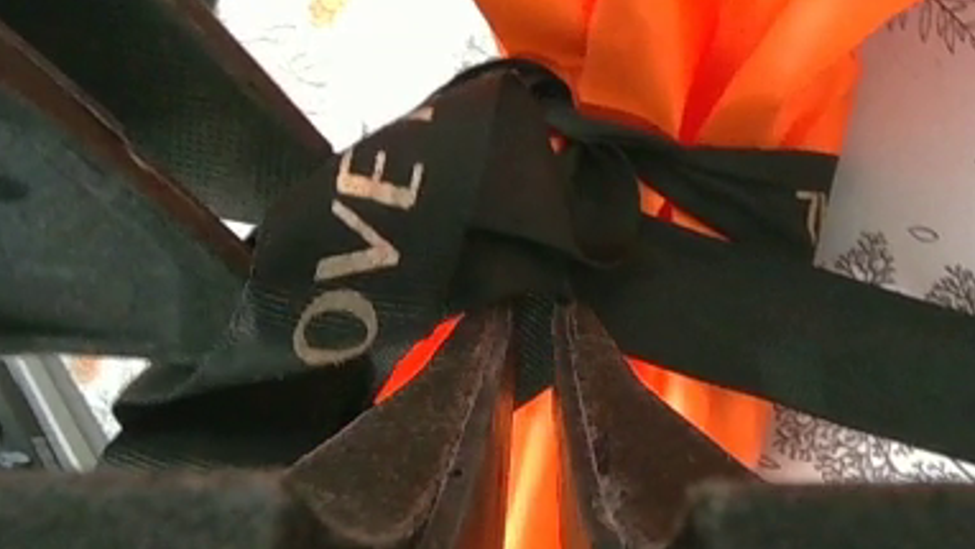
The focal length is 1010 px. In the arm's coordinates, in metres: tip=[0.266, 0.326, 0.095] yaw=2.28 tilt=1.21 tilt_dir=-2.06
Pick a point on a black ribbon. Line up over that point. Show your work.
Black ribbon: pixel (498, 195)
Where the gripper would land: (529, 321)
Gap right in the picture ≈ 0.004 m
Gap up in the picture ≈ 0.017 m
Picture right, in the arm's axes = (cos(yaw), sin(yaw)) = (cos(2.28), sin(2.28)) = (-0.651, 0.759)
Picture up, in the arm's axes = (-sin(yaw), cos(yaw)) = (-0.759, -0.651)
Move = gap right * picture right + gap up * picture up = 0.004 * (-0.651, 0.759) + 0.017 * (-0.759, -0.651) = (-0.016, -0.008) m
Goal = tip + move = (0.266, 0.326) + (-0.016, -0.008) = (0.250, 0.318) m
Distance to move = sqrt((-0.016)^2 + (-0.008)^2) = 0.018 m
Already lined up (within 0.02 m)? 0.018 < 0.02, so yes
